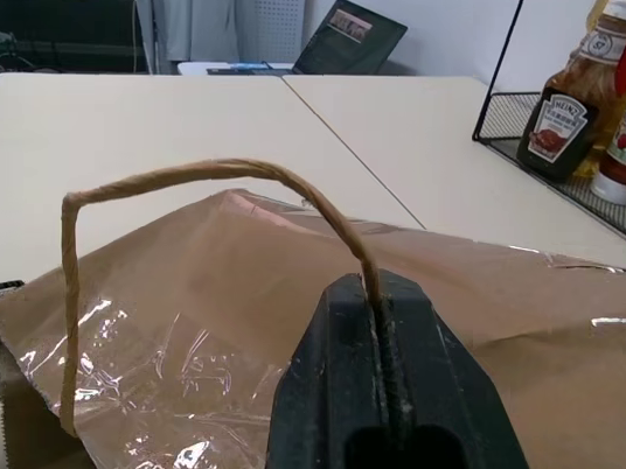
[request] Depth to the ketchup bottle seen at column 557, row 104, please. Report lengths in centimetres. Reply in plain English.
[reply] The distance from the camera to the ketchup bottle seen at column 557, row 104 is 50.7 centimetres.
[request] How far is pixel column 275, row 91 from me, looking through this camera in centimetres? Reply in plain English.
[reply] Pixel column 275, row 91 has a depth from the camera of 67.6 centimetres.
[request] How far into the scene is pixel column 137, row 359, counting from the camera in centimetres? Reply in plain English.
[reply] From where the picture was taken, pixel column 137, row 359 is about 13.1 centimetres away.
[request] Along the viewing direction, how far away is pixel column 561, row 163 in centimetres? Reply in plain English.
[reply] Relative to the camera, pixel column 561, row 163 sits at a depth of 51.9 centimetres.
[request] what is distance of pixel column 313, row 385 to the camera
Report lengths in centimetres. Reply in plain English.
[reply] The image puts pixel column 313, row 385 at a depth of 6.5 centimetres.
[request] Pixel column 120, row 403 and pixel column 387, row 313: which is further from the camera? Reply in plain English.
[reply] As for pixel column 120, row 403 and pixel column 387, row 313, the farther away is pixel column 120, row 403.
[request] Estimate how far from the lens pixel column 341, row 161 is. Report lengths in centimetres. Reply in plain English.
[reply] The distance from the camera to pixel column 341, row 161 comes out to 51.4 centimetres.
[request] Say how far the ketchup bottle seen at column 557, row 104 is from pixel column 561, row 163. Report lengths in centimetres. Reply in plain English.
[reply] A straight line from the ketchup bottle seen at column 557, row 104 to pixel column 561, row 163 would be 6.6 centimetres long.
